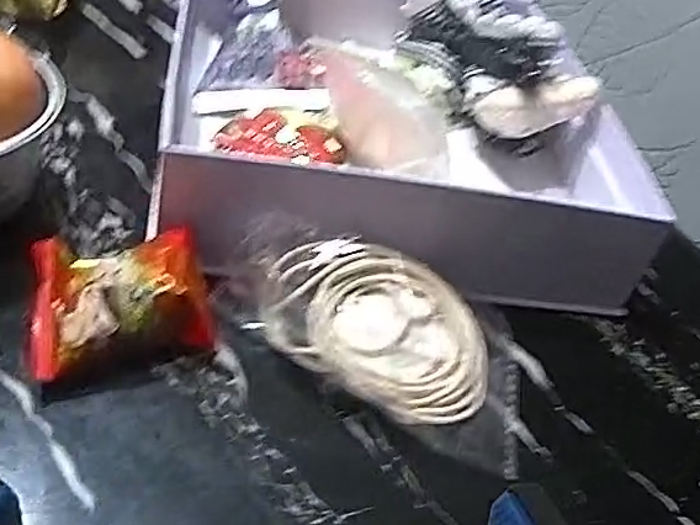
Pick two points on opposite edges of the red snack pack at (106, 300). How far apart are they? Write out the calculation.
Real size ≈ 6.3 cm
Opposite edges: (31, 318), (204, 278)
Apparent size = √((204 - 31)² + (318 - 278)²) = 178 px
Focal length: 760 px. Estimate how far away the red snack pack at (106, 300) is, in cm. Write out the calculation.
Depth = focal length × real size / apparent size = 760 × 6.3 / 178 = 26.9 cm
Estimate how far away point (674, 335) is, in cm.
32.8
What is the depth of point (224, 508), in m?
0.238
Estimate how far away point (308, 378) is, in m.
0.281
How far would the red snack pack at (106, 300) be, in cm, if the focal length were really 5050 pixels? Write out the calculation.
Depth = focal length × real size / apparent size = 5050 × 6.3 / 178 = 178.7 cm
